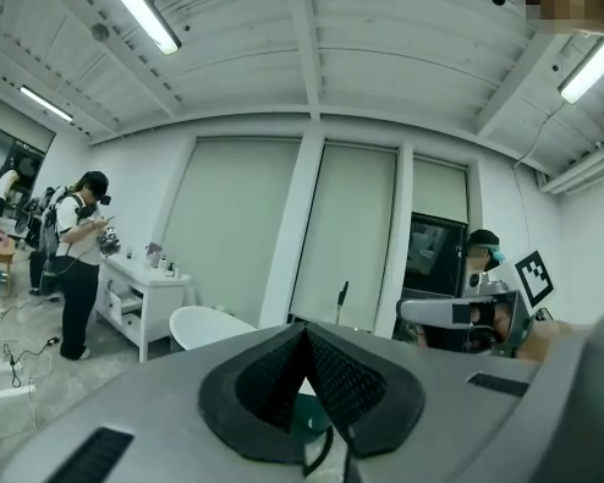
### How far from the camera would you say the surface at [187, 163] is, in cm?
The surface at [187, 163] lies at roughly 214.2 cm from the camera.

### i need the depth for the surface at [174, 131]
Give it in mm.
In camera coordinates, the surface at [174, 131] has a depth of 2119 mm.

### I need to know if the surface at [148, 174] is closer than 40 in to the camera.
no

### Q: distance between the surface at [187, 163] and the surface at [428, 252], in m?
The estimated distance from the surface at [428, 252] to the surface at [187, 163] is 3.095 m.

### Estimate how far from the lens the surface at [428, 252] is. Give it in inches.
From the viewpoint of this photo, the surface at [428, 252] is 64.7 in away.

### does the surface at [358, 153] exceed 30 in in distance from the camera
yes

